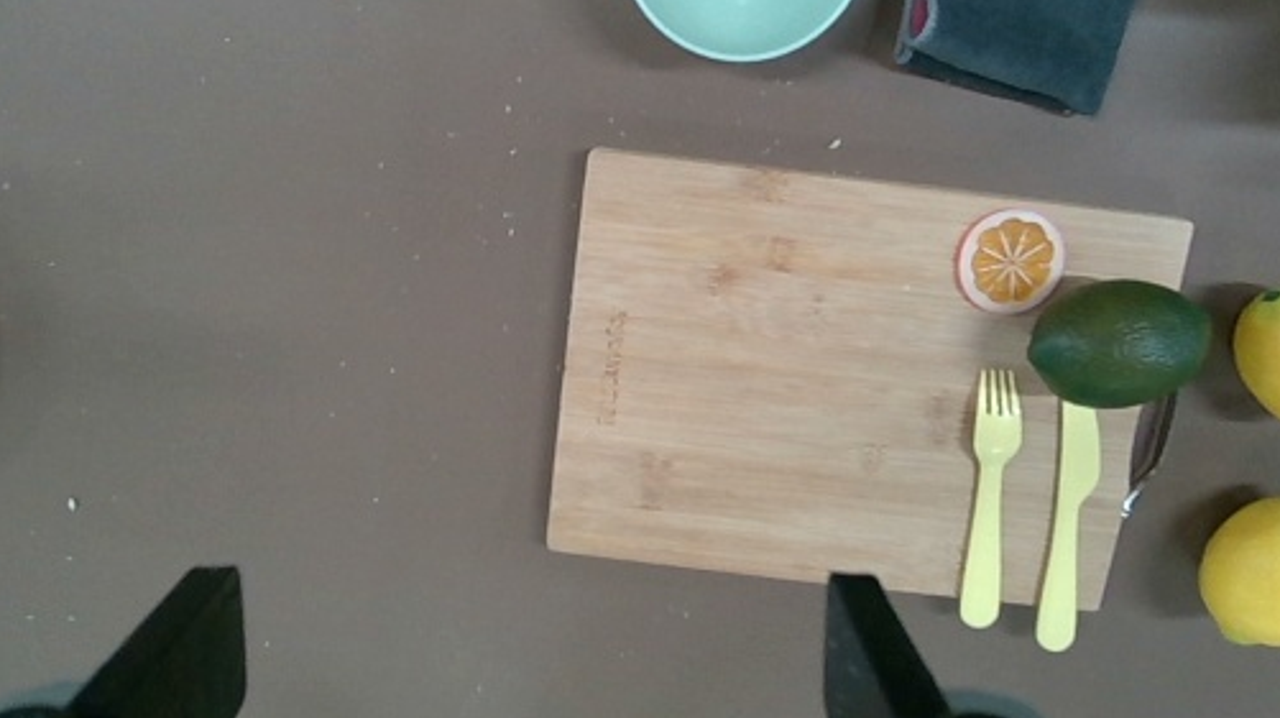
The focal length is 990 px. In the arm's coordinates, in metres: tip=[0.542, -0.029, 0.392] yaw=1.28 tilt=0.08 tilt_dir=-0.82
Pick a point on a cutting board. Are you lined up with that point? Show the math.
Cutting board: at (775, 353)
Going straight down, the gripper lands at: (610, 215)
Error right in the picture ≈ 0.091 m
Error up in the picture ≈ -0.079 m
Picture right, in the arm's axes = (cos(yaw), sin(yaw)) = (cos(1.28), sin(1.28)) = (0.287, 0.958)
Picture up, in the arm's axes = (-sin(yaw), cos(yaw)) = (-0.958, 0.287)
Move = error right × picture right + error up × picture up = 0.091 × (0.287, 0.958) + (-0.079) × (-0.958, 0.287) = (0.102, 0.065) m
Goal = tip + move = (0.542, -0.029) + (0.102, 0.065) = (0.644, 0.036) m
Distance to move = √(0.102² + 0.065²) = 0.121 m
Lined up (within 0.02 m)? 0.121 ≥ 0.02, so no
